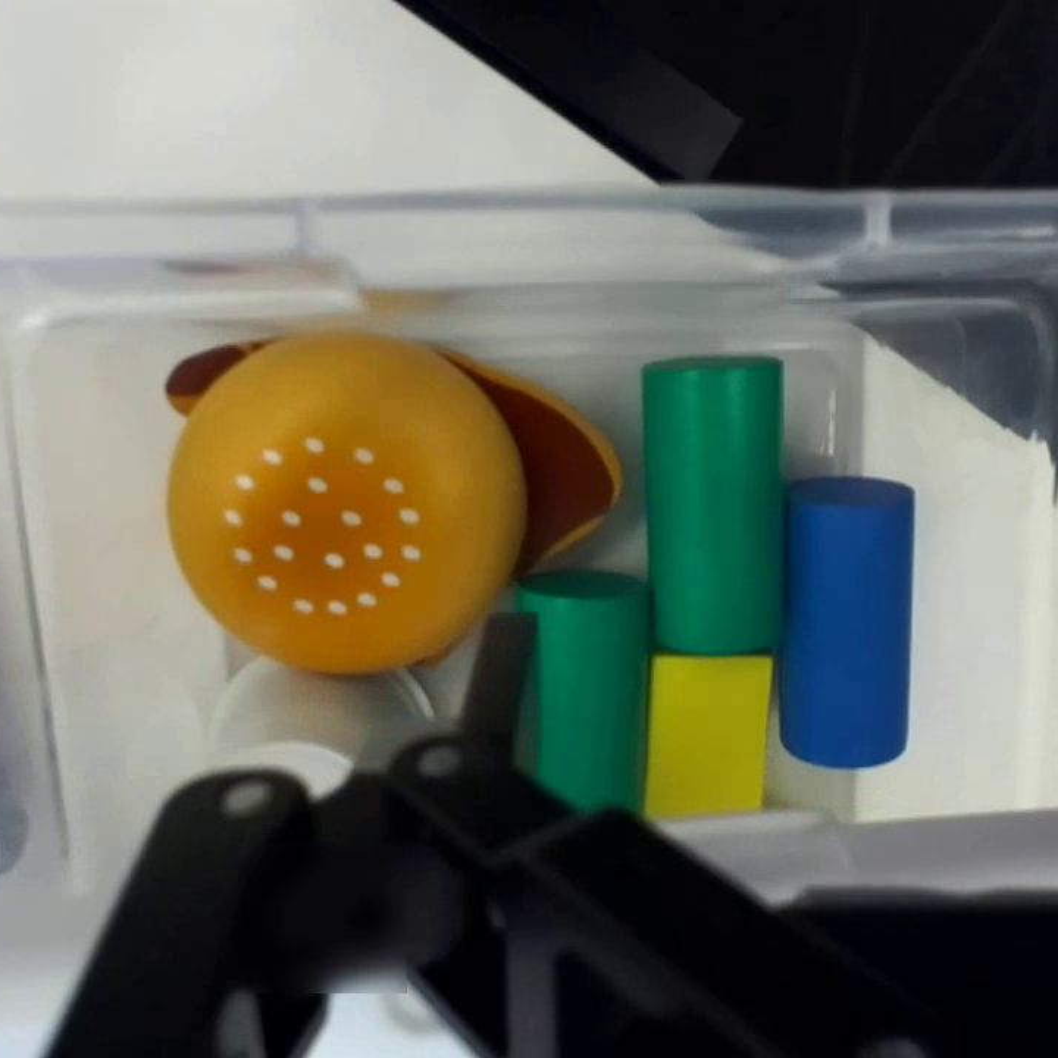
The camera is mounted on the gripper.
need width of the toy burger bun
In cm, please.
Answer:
6.7 cm or so.
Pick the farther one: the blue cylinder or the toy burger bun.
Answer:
That's the blue cylinder.
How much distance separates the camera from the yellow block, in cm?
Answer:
Looks like 24.1 cm.
